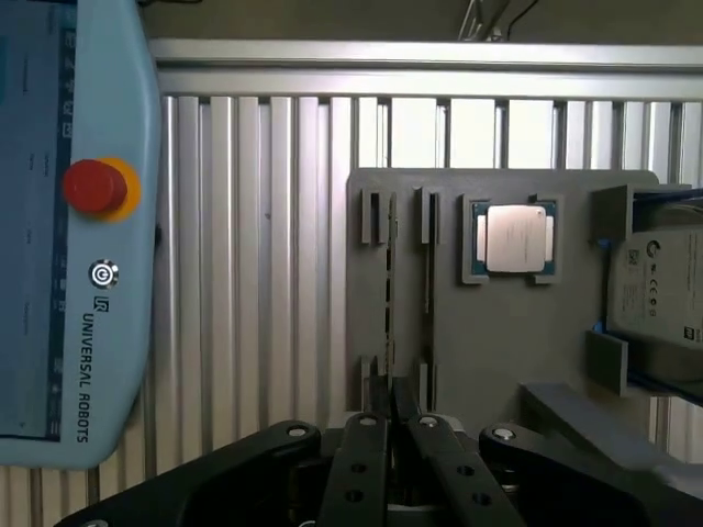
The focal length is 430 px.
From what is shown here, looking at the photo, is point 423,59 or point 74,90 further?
point 423,59

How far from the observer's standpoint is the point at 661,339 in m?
0.236

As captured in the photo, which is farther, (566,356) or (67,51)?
(566,356)

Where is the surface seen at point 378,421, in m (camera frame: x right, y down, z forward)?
(0.007, 0.039, 0.111)

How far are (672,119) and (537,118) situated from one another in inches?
3.81

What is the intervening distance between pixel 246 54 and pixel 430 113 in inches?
5.04

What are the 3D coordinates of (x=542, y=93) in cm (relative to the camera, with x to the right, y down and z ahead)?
(12.9, -11.8, 29.0)

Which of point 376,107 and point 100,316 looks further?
point 376,107

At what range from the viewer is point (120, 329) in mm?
254

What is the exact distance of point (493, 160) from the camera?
292mm

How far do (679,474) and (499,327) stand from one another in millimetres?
137

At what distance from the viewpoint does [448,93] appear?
0.289m

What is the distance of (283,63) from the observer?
288mm

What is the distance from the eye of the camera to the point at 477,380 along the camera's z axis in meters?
0.291

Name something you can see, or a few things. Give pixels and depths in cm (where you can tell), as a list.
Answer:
- teach pendant (99, 230): 25.1 cm
- grey holder tray (516, 351): 29.0 cm
- hard drive (660, 287): 23.6 cm
- red stop button (95, 187): 23.1 cm
- ram (388, 312)
- square CPU (514, 236): 27.3 cm

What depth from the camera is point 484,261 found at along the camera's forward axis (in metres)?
0.276

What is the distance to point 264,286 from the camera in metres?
0.296

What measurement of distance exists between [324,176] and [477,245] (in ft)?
0.364
